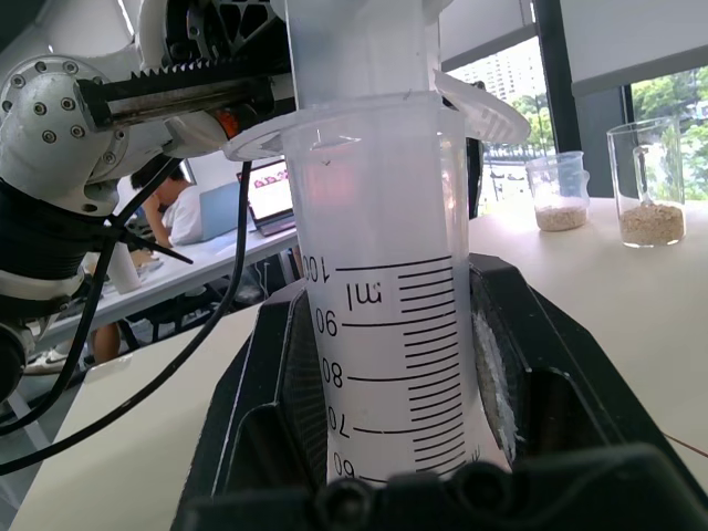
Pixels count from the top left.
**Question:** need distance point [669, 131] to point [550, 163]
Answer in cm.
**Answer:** About 15.3 centimetres

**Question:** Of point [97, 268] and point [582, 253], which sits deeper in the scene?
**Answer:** Point [582, 253]

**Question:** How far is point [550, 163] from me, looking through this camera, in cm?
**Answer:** About 54.7 centimetres

